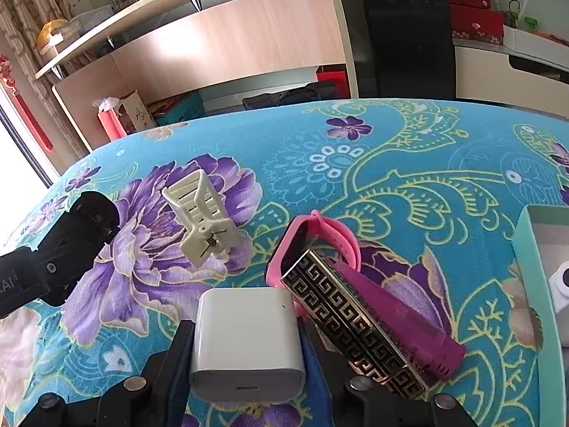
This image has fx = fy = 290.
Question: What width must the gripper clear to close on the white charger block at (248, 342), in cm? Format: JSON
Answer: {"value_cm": 3.8}

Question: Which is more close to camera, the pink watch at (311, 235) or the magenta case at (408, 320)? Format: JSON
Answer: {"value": "magenta case"}

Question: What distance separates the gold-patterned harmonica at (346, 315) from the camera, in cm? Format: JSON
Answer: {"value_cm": 10.3}

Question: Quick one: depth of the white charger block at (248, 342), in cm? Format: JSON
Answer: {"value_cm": 9.9}

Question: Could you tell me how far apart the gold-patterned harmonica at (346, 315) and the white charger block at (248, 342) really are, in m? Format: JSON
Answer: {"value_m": 0.038}

